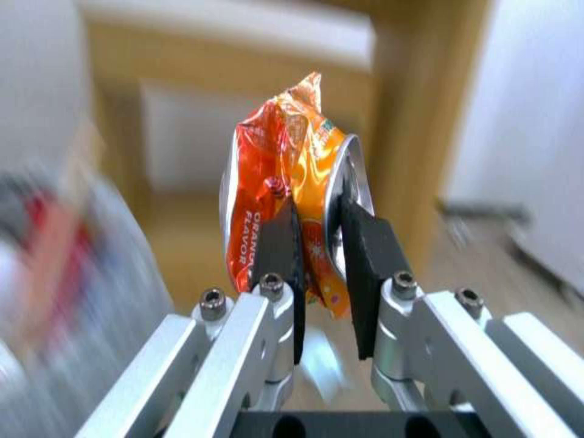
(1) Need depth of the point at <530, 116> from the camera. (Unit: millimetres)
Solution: 1265 mm
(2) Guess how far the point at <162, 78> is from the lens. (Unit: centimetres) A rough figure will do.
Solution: 56 cm
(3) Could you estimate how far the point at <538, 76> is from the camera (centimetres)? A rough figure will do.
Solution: 122 cm
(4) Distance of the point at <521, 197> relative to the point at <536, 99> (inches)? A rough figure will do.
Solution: 13 in
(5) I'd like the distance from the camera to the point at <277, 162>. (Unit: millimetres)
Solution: 141 mm
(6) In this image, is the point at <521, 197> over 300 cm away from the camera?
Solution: no
